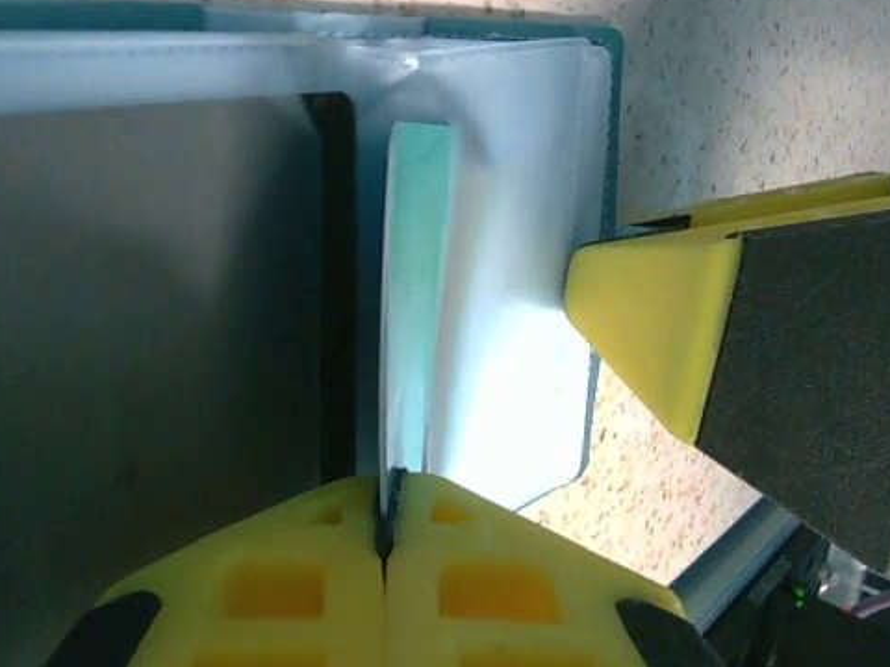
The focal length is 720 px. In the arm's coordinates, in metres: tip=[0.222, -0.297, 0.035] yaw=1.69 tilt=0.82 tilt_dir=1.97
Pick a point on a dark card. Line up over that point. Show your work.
Dark card: at (80, 367)
Where the gripper would land: (280, 453)
Gap right in the picture ≈ -0.028 m
Gap up in the picture ≈ 0.022 m
Picture right, in the arm's axes = (cos(yaw), sin(yaw)) = (cos(1.69), sin(1.69)) = (-0.119, 0.993)
Picture up, in the arm's axes = (-sin(yaw), cos(yaw)) = (-0.993, -0.119)
Move = gap right · picture right + gap up · picture up = -0.028 · (-0.119, 0.993) + 0.022 · (-0.993, -0.119) = (-0.019, -0.030) m
Goal = tip + move = (0.222, -0.297) + (-0.019, -0.030) = (0.203, -0.327) m
Distance to move = √((-0.019)² + (-0.030)²) = 0.036 m
Lined up before the move (within 0.02 m)? 0.036 ≥ 0.02, so no
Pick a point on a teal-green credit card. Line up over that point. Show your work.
Teal-green credit card: at (418, 297)
Where the gripper would land: (280, 453)
Gap right in the picture ≈ 0.014 m
Gap up in the picture ≈ 0.026 m
Picture right, in the arm's axes = (cos(yaw), sin(yaw)) = (cos(1.69), sin(1.69)) = (-0.119, 0.993)
Picture up, in the arm's axes = (-sin(yaw), cos(yaw)) = (-0.993, -0.119)
Move = gap right · picture right + gap up · picture up = 0.014 · (-0.119, 0.993) + 0.026 · (-0.993, -0.119) = (-0.027, 0.011) m
Goal = tip + move = (0.222, -0.297) + (-0.027, 0.011) = (0.195, -0.286) m
Distance to move = √((-0.027)² + 0.011²) = 0.029 m
Lined up before the move (within 0.02 m)? 0.029 ≥ 0.02, so no
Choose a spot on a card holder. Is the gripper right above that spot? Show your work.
Card holder: at (523, 254)
Where the gripper would land: (280, 453)
Gap right in the picture ≈ 0.055 m
Gap up in the picture ≈ 0.021 m
Picture right, in the arm's axes = (cos(yaw), sin(yaw)) = (cos(1.69), sin(1.69)) = (-0.119, 0.993)
Picture up, in the arm's axes = (-sin(yaw), cos(yaw)) = (-0.993, -0.119)
Move = gap right · picture right + gap up · picture up = 0.055 · (-0.119, 0.993) + 0.021 · (-0.993, -0.119) = (-0.027, 0.052) m
Goal = tip + move = (0.222, -0.297) + (-0.027, 0.052) = (0.195, -0.245) m
Distance to move = √((-0.027)² + 0.052²) = 0.059 m
Lined up (within 0.02 m)? 0.059 ≥ 0.02, so no
